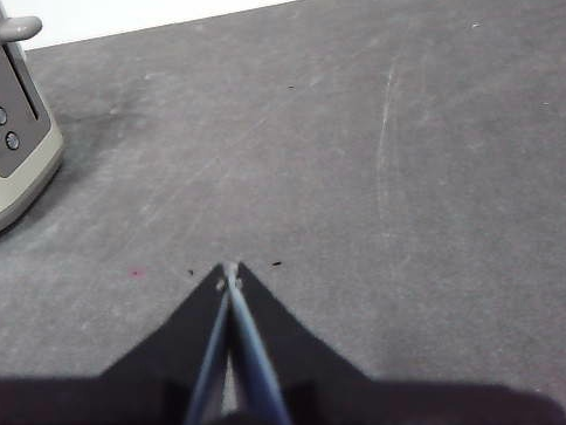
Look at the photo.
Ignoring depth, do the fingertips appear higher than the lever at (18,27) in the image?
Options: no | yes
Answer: no
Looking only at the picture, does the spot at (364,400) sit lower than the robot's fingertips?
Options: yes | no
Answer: yes
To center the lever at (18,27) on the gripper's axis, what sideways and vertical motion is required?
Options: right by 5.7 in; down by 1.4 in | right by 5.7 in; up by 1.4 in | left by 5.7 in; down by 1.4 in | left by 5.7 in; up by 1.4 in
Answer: left by 5.7 in; up by 1.4 in
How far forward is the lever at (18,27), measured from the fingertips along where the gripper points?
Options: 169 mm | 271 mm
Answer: 271 mm
